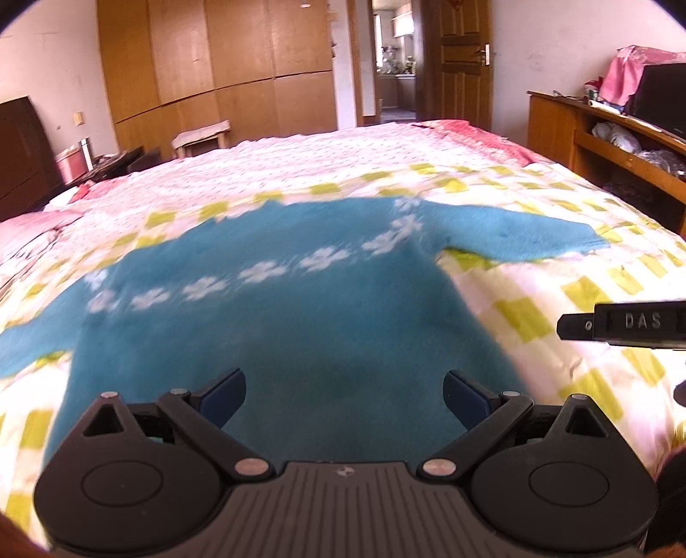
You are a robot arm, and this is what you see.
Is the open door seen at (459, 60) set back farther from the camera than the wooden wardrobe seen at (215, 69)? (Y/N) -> Y.
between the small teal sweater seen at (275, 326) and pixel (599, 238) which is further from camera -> Pixel (599, 238).
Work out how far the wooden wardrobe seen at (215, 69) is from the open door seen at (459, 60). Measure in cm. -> Roughly 185.8 centimeters.
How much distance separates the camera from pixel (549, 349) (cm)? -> Roughly 24.4 centimeters.
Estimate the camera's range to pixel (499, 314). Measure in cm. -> Roughly 27.7 centimeters.
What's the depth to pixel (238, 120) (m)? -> Roughly 1.844 meters.
